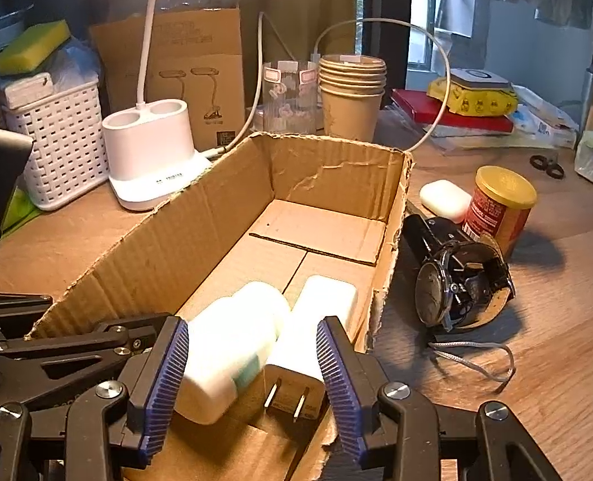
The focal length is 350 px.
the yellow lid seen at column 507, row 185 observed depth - 0.240 meters
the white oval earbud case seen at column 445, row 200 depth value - 0.299 meters
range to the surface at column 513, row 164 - 0.408 meters
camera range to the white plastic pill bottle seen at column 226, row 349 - 0.145 meters
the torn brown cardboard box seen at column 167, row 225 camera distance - 0.194 meters
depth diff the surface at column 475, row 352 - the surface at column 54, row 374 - 0.104 meters
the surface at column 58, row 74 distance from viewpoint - 0.249 meters
